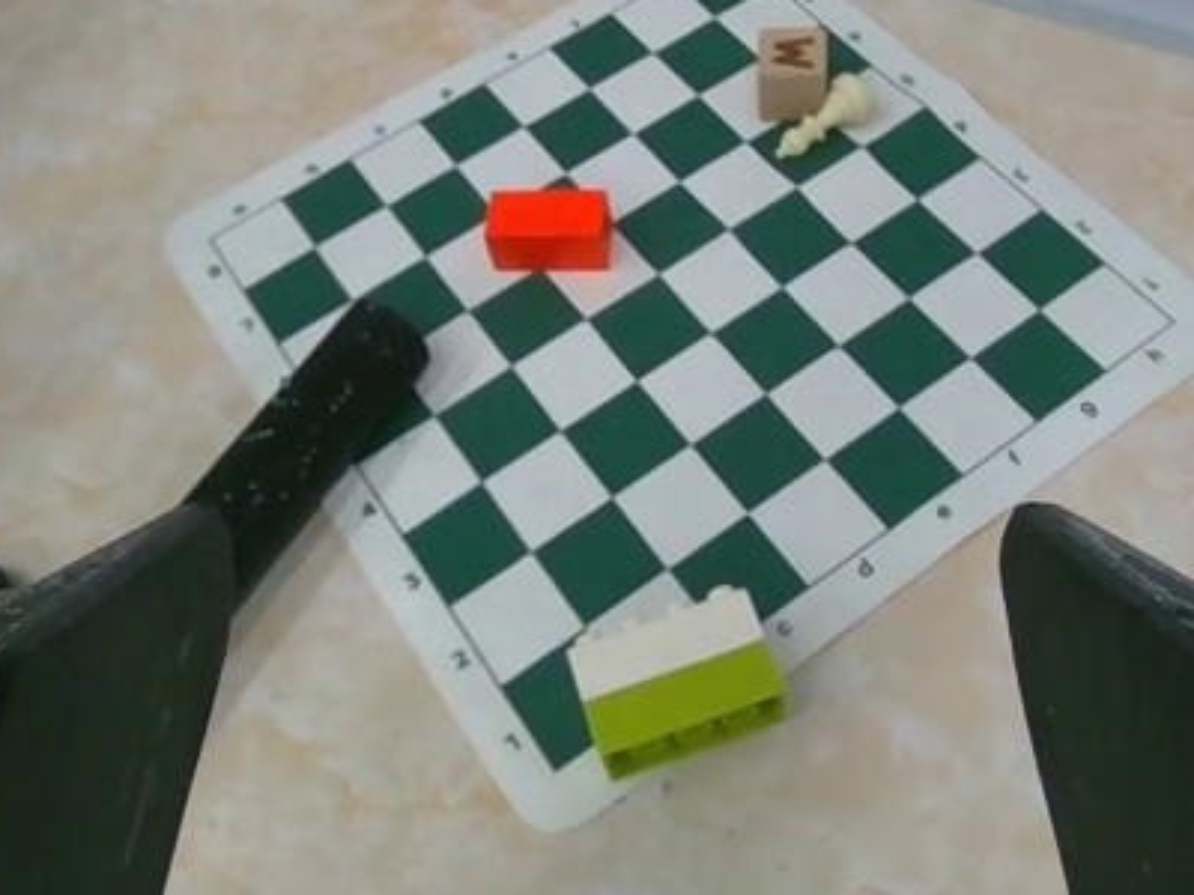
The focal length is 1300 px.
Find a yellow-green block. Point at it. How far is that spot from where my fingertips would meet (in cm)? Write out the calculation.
Where the fingertips would meet: pixel (617, 533), depth ≈ 14.9 cm
Yellow-green block: pixel (699, 705), depth ≈ 41.8 cm
Forward = object depth - fingertip depth = 41.8 - 14.9 = 26.9 cm
Right of the fingertips ≈ 2.0 cm
Down from the fingertips ≈ 9.3 cm
Total distance = √(forward² + right² + down²) = √(26.9² + 2.0² + 9.3²) = 28.5 cm
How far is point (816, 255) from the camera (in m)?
0.550
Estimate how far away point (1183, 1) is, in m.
0.605
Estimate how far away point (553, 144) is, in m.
0.599
